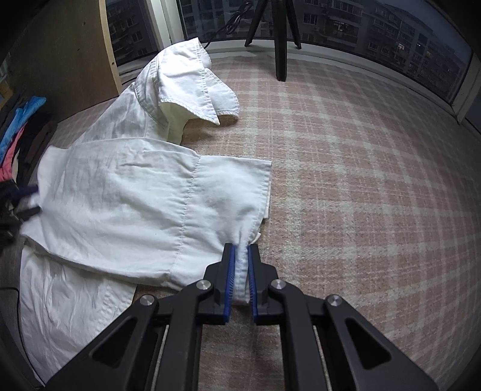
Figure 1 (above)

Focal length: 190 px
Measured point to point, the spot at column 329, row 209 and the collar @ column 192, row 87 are 7.6 in apart.
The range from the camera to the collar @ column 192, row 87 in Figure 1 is 6.9 in.
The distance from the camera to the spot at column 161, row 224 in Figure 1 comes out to 5.4 in.
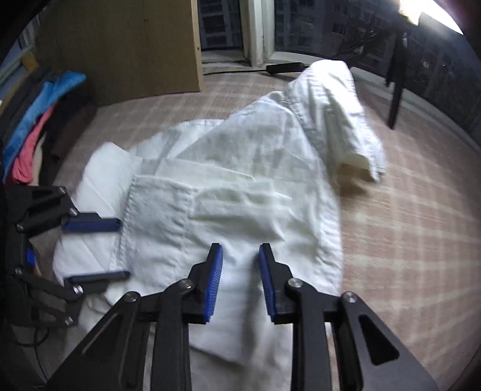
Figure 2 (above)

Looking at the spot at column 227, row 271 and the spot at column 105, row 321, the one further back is the spot at column 227, row 271.
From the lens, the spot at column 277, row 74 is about 10.9 in away.
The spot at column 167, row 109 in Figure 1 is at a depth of 6.5 in.
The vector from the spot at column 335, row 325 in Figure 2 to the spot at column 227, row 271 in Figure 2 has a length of 3.0 in.
